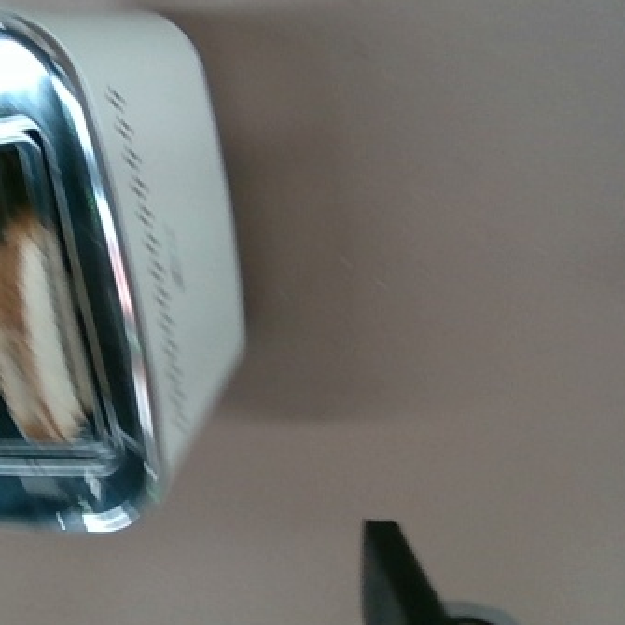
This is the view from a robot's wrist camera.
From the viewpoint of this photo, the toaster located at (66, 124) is eleven inches away.
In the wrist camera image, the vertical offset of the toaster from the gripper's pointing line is four inches up.
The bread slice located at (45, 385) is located six inches from the end effector's fingertips.
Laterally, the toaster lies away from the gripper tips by two inches left.
